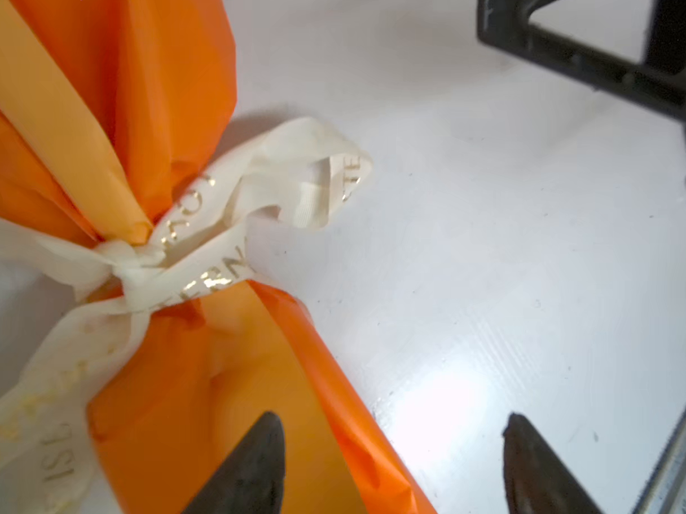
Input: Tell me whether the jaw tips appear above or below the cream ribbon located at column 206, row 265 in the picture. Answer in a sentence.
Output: The jaw tips appear below the cream ribbon located at column 206, row 265 in the picture.
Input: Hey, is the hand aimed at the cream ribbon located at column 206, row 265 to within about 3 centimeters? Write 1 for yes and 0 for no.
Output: 0
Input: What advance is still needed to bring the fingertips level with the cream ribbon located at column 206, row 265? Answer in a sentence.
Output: Depth-wise, along the approach, the cream ribbon located at column 206, row 265 lies in front of the fingers by 5.6 centimeters.
